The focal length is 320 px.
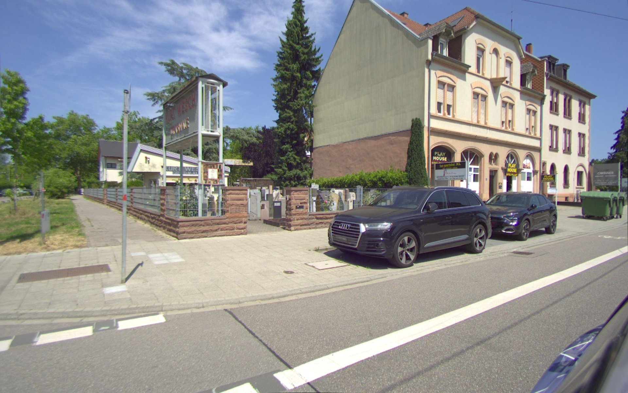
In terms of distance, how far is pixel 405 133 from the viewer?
21040mm

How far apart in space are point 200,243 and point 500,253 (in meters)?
7.81

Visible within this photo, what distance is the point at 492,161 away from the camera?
24450 millimetres

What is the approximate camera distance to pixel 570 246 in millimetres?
9547

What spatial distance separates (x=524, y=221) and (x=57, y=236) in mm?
13564

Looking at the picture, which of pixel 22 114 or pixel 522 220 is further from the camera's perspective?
pixel 22 114

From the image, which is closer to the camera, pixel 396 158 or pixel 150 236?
pixel 150 236

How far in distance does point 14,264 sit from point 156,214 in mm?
4877

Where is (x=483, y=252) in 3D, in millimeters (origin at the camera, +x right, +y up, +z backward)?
(4585, -1495, -8545)

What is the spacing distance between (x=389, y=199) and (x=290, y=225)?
396 centimetres

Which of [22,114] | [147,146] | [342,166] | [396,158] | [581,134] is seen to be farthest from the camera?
[581,134]

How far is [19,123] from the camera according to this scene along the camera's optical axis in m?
14.0

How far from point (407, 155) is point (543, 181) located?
1612cm

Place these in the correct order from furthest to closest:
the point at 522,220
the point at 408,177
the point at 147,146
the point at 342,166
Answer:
1. the point at 342,166
2. the point at 147,146
3. the point at 408,177
4. the point at 522,220

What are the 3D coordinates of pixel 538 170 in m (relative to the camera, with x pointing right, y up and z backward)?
(19.85, 1.87, -28.14)

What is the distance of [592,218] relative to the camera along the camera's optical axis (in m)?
17.1

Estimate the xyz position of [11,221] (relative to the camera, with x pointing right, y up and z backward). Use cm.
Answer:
(-1158, -108, -1260)

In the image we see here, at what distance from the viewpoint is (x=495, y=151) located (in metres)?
24.1

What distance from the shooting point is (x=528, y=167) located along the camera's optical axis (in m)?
27.4

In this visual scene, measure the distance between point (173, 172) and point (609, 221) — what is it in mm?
26169

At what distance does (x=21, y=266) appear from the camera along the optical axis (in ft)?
19.5

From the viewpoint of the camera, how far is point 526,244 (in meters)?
9.74

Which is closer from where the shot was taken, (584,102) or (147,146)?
(147,146)
